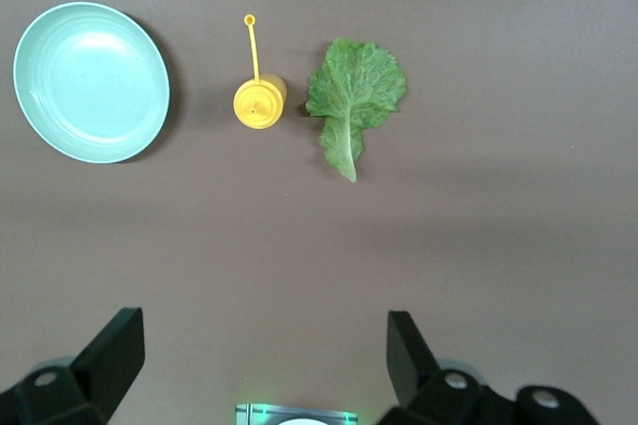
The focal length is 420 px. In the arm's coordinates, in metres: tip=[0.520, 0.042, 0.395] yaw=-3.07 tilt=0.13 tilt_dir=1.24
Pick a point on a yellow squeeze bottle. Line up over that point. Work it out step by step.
Yellow squeeze bottle: pixel (259, 98)
Where the gripper would land: (300, 144)
Error right in the picture ~ -0.034 m
Error up in the picture ~ 0.072 m
Picture right, in the arm's axes = (cos(yaw), sin(yaw)) = (cos(-3.07), sin(-3.07)) = (-0.997, -0.072)
Picture up, in the arm's axes = (-sin(yaw), cos(yaw)) = (0.072, -0.997)
Move = error right * picture right + error up * picture up = -0.034 * (-0.997, -0.072) + 0.072 * (0.072, -0.997) = (0.039, -0.069) m
Goal = tip + move = (0.520, 0.042) + (0.039, -0.069) = (0.559, -0.027) m
Length of the move = sqrt(0.039**2 + (-0.069)**2) = 0.079 m
Already lined up (within 0.02 m)? 0.079 >= 0.02, so no
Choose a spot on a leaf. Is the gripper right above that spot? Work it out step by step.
Leaf: pixel (357, 86)
Where the gripper would land: (300, 144)
Error right in the picture ~ 0.070 m
Error up in the picture ~ 0.077 m
Picture right, in the arm's axes = (cos(yaw), sin(yaw)) = (cos(-3.07), sin(-3.07)) = (-0.997, -0.072)
Picture up, in the arm's axes = (-sin(yaw), cos(yaw)) = (0.072, -0.997)
Move = error right * picture right + error up * picture up = 0.070 * (-0.997, -0.072) + 0.077 * (0.072, -0.997) = (-0.064, -0.082) m
Goal = tip + move = (0.520, 0.042) + (-0.064, -0.082) = (0.456, -0.040) m
Length of the move = sqrt((-0.064)**2 + (-0.082)**2) = 0.104 m
Lined up (within 0.02 m)? 0.104 >= 0.02, so no
